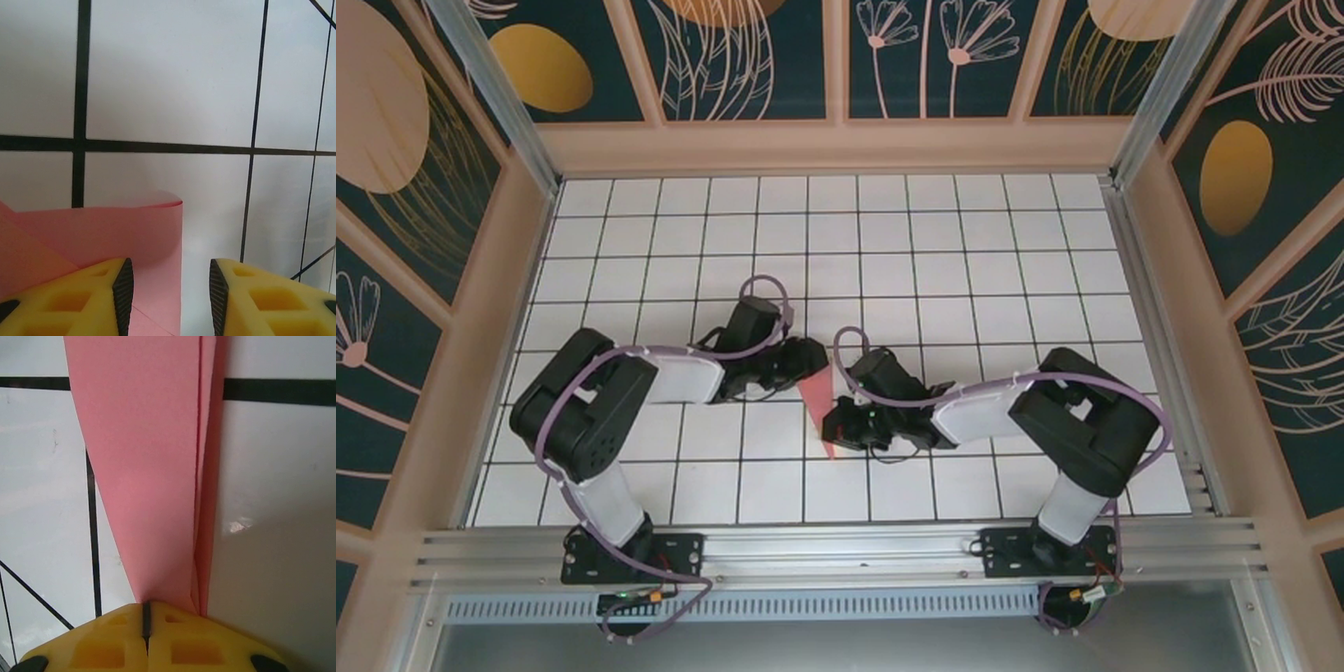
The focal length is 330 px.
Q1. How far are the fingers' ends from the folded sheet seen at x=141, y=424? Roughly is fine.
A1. Approx. 0.06 m.

